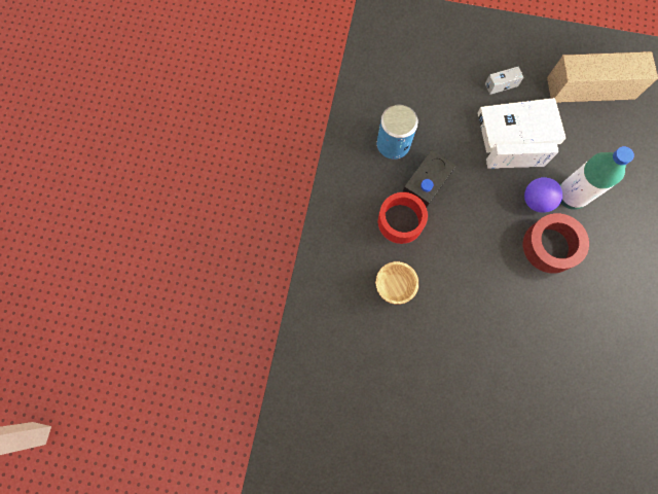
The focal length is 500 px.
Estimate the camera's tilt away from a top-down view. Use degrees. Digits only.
15
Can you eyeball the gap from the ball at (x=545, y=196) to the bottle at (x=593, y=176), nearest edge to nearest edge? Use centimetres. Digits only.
1.1
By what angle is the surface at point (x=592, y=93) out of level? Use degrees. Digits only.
90
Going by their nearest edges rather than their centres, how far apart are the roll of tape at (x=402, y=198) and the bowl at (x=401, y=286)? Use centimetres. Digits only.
4.9
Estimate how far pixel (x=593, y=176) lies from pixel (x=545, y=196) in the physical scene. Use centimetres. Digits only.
9.7
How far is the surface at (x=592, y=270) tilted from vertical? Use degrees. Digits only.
90
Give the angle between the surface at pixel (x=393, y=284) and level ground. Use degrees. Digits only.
0
